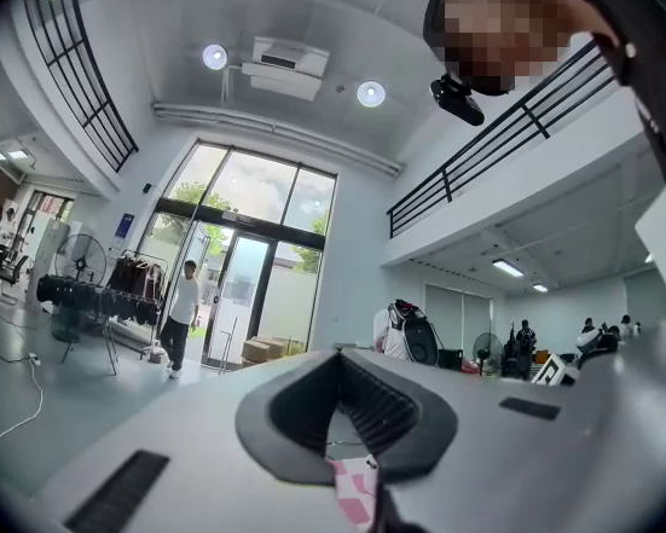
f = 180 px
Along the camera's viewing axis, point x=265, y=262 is 3.18m out.
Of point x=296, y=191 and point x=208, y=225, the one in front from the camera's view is point x=208, y=225.
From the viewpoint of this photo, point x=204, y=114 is 2.74m away.
